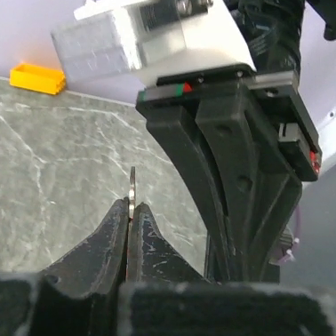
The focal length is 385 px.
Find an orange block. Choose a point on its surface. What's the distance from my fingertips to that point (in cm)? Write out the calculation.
Where the fingertips would meet: pixel (134, 210), depth ≈ 14.9 cm
Orange block: pixel (35, 80), depth ≈ 79.0 cm
Ahead = object depth − fingertip depth = 79.0 − 14.9 = 64.1 cm
Right of the fingertips ≈ -22.9 cm
Down from the fingertips ≈ -19.2 cm
Distance = √(ahead² + right² + down²) = √(64.1² + (-22.9)² + (-19.2)²) = 70.7 cm
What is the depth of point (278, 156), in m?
0.202
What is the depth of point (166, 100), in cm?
18.8
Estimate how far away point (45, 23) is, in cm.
73.9
